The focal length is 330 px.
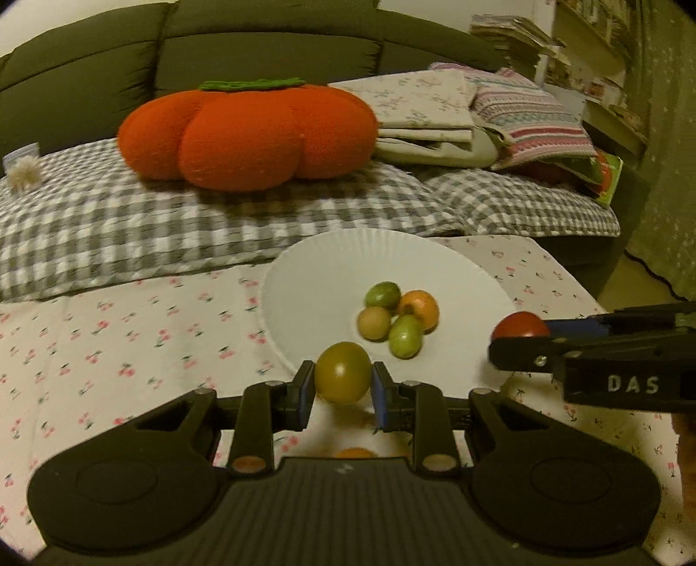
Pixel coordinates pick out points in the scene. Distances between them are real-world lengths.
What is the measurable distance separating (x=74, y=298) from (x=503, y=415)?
35.9 cm

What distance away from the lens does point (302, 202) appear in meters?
0.35

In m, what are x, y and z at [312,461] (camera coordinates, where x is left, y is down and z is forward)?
(0.007, 0.035, 0.062)

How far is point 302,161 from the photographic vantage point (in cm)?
31.7

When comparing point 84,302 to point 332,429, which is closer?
point 332,429

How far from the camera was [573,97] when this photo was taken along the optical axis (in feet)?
3.06

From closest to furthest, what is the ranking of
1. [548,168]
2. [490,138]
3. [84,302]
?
[84,302] < [490,138] < [548,168]

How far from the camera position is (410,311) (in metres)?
0.26

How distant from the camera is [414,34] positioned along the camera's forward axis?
2.331 feet

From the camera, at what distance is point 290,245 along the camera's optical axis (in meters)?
0.32

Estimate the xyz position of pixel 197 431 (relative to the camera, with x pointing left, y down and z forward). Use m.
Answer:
(0.037, 0.034, 0.070)

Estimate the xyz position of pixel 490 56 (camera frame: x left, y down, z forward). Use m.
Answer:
(-0.495, -0.802, 0.799)

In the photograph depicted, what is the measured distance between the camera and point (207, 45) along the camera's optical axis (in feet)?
1.86

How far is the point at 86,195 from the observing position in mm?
277

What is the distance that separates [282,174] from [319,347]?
0.609 feet

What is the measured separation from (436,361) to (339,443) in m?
0.10

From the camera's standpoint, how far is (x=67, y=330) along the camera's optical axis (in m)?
0.22

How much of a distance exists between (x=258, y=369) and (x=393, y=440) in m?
0.11

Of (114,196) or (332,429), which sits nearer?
(332,429)

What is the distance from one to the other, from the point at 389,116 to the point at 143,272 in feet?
1.54

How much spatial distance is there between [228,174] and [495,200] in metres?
0.38

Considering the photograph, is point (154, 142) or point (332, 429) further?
point (154, 142)

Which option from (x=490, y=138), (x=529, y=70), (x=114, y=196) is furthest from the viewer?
(x=529, y=70)
